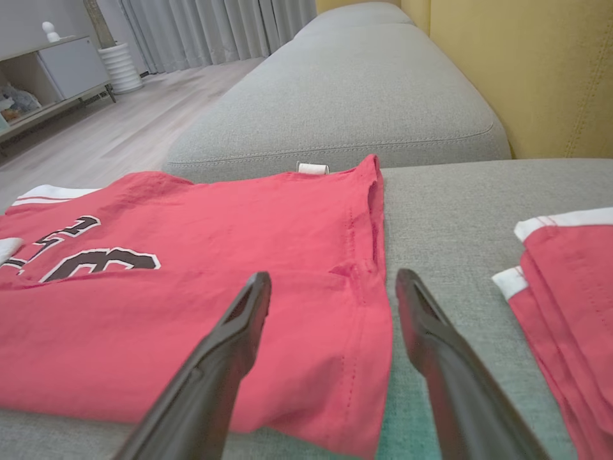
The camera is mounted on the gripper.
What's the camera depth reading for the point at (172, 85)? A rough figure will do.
about 9 ft

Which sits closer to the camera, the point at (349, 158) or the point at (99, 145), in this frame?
the point at (349, 158)

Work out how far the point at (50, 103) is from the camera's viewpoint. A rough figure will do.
about 7 ft

